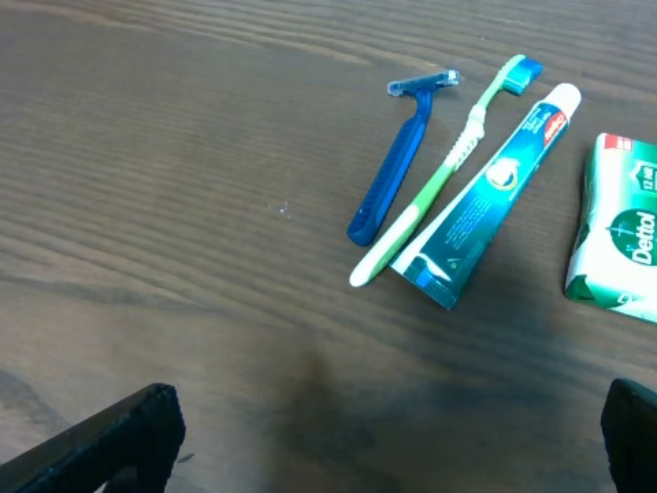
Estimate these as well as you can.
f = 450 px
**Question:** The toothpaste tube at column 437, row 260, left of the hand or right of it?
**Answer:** The answer is right.

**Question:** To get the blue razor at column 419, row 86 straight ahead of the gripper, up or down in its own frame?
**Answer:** You'd move up.

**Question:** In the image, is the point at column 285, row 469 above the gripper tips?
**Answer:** No.

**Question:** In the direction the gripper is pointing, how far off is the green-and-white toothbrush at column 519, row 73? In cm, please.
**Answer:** 22 cm forward.

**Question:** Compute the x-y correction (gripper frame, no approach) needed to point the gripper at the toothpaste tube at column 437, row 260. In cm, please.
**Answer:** It's 3 cm right and 2 cm down.

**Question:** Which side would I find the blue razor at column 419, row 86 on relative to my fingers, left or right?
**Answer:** Looks like right.

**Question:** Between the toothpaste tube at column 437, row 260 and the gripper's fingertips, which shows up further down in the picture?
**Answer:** The gripper's fingertips are further down in the picture.

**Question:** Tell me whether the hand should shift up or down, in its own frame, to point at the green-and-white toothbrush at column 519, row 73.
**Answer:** Move the gripper up.

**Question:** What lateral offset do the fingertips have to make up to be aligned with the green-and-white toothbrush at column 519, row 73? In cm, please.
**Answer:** 8 cm right.

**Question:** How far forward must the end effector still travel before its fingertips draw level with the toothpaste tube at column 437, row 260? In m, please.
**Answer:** About 0.11 m, forward only.

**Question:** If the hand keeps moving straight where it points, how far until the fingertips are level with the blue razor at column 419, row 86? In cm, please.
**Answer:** 21 cm forward.

